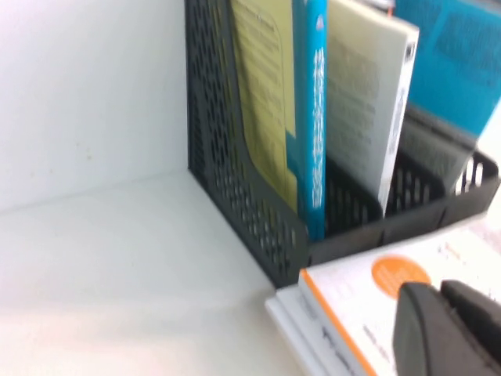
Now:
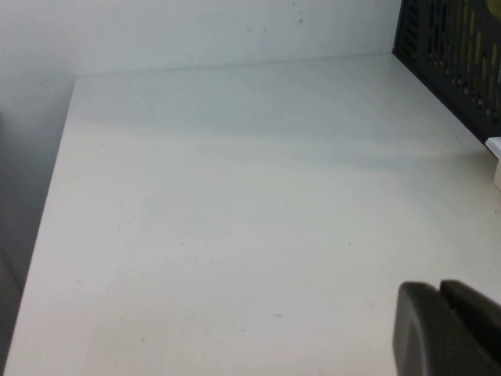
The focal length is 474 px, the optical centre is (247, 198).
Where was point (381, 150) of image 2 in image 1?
[178, 304]
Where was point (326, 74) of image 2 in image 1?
[122, 207]
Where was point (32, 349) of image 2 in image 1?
out of view
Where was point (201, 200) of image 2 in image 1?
out of view
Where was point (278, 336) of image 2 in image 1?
out of view
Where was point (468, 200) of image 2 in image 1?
[257, 356]
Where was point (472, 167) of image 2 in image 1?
[260, 311]
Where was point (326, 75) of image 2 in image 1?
[122, 209]
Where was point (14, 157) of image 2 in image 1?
out of view
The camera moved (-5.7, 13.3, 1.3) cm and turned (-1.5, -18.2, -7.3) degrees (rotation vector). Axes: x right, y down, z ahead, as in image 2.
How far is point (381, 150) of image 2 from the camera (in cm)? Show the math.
Same point in image 1: (178, 304)
Lens distortion: small
With the camera's turn undone = (178, 304) rotated by (1.5, 18.2, 7.3) degrees = (317, 291)
Disparity in y = 291 - 150 = 141 px
Pixels from centre = 291 - 198 = 93 px
Depth = (focal length · move down - pixels from centre · move ahead) / disparity = (474 · 13.3 - 93 · 1.3) / 141 = (6304.2 - 120.9) / 141 = 6183.3 / 141 = 43.9 cm
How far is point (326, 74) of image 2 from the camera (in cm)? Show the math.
Same point in image 1: (122, 207)
Lens distortion: small
With the camera's turn undone = (122, 207) rotated by (1.5, 18.2, 7.3) degrees = (276, 188)
Disparity in y = 188 - 74 = 114 px
Pixels from centre = 188 - 198 = -10 px
Depth = (focal length · move down - pixels from centre · move ahead) / disparity = (474 · 13.3 - (-10) · 1.3) / 114 = (6304.2 - (-13)) / 114 = 6317.2 / 114 = 55.4 cm
